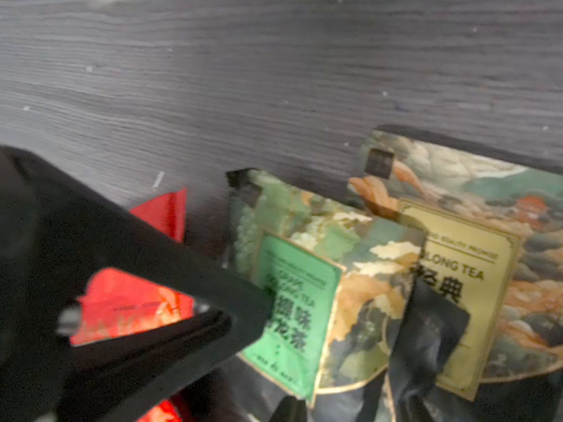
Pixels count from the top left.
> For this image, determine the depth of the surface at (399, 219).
10.9 centimetres
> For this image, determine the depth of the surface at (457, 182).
10.0 centimetres
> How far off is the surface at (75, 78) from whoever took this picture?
22.5 centimetres
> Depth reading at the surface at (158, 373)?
10.8 centimetres
